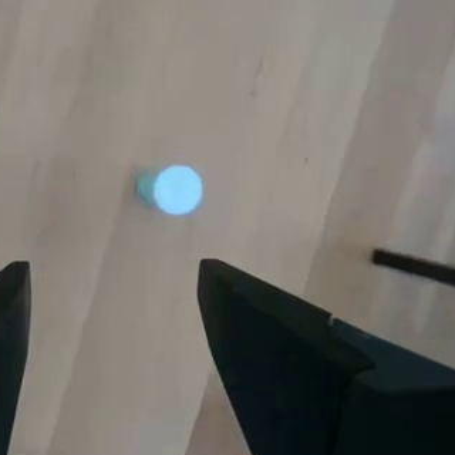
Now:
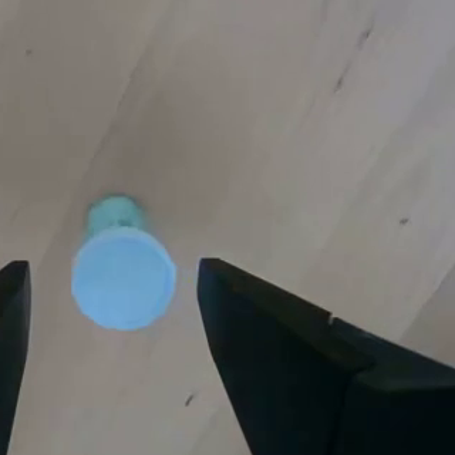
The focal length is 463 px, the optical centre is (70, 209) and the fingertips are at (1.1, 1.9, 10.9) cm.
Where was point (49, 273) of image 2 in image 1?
[116, 235]
